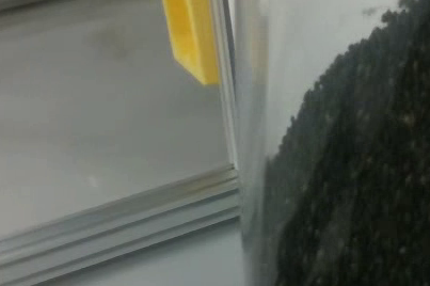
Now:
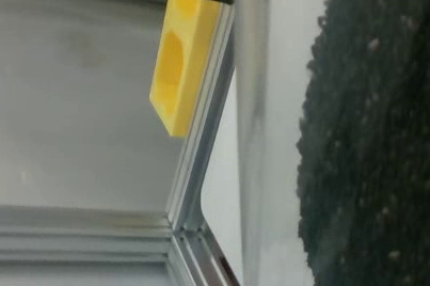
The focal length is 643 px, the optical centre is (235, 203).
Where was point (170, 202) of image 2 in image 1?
[230, 151]
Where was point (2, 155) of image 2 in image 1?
[66, 167]
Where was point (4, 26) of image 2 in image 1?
[35, 50]
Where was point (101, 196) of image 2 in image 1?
[169, 172]
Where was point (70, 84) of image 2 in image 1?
[111, 79]
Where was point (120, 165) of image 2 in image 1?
[178, 137]
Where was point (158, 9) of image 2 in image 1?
out of view
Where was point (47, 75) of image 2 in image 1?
[86, 79]
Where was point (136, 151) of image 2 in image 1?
[189, 117]
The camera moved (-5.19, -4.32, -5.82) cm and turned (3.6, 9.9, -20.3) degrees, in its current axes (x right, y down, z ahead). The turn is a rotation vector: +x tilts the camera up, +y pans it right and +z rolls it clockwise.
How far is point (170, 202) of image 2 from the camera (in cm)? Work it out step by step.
Match in image 1: (230, 151)
Lens distortion: small
Without the rotation = (230, 151) rotated by (-3.6, -9.9, 20.3) degrees = (132, 172)
Parallax in x = 132 - 170 = -38 px
Pixels from centre = 132 - 235 = -103 px
Depth = (focal length × move right - pixels from centre × move ahead) / parallax = (643 × (-5.19) - (-103) × (-5.82)) / (-38) = (-3337.17 - 599.46) / (-38) = -3936.63 / (-38) = 103.6 cm
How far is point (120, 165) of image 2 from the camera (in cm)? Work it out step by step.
Match in image 1: (178, 137)
Lens distortion: small
Without the rotation = (178, 137) rotated by (-3.6, -9.9, 20.3) degrees = (86, 140)
Parallax in x = 86 - 120 = -34 px
Pixels from centre = 86 - 235 = -149 px
Depth = (focal length × move right - pixels from centre × move ahead) / parallax = (643 × (-5.19) - (-149) × (-5.82)) / (-34) = (-3337.17 - 867.18) / (-34) = -4204.35 / (-34) = 123.7 cm
